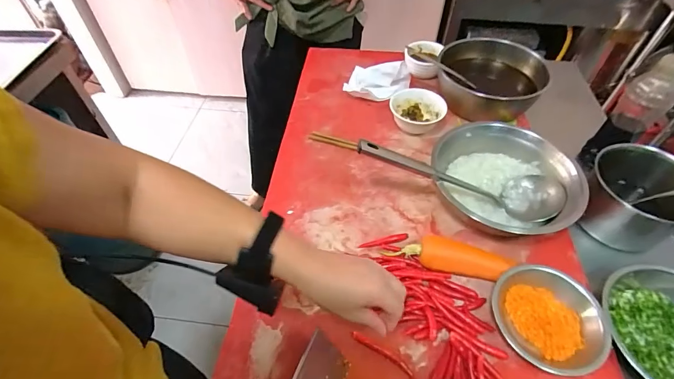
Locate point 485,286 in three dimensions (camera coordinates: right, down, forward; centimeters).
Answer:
(21.7, 14.2, 51.4)

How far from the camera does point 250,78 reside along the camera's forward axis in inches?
43.55

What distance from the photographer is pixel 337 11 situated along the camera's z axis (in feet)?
3.093

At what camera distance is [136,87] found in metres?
1.980

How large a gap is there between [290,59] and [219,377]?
2.770 feet

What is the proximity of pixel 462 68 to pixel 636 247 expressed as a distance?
50.1 centimetres

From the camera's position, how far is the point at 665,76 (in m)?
0.563

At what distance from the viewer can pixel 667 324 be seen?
48.6 centimetres

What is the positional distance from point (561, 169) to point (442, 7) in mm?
1192

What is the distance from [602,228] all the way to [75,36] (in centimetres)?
224.9

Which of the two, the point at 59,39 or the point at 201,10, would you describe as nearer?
the point at 59,39

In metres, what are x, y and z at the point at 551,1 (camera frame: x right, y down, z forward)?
(0.863, -0.755, 1.414)

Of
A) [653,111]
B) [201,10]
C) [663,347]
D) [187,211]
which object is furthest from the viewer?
[201,10]

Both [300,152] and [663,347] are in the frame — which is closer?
[663,347]

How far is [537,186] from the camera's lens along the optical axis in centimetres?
59.7

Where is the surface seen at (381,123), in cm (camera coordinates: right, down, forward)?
(9.3, -13.7, 73.3)

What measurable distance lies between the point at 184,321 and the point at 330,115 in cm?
98.1

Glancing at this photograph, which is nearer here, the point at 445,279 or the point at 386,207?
the point at 445,279

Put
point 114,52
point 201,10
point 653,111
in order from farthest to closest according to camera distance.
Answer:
1. point 114,52
2. point 201,10
3. point 653,111

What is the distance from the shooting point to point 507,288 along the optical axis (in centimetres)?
49.3

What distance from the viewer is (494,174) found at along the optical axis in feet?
2.013

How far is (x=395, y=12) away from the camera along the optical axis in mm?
1458

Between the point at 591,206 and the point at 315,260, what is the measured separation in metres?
0.502
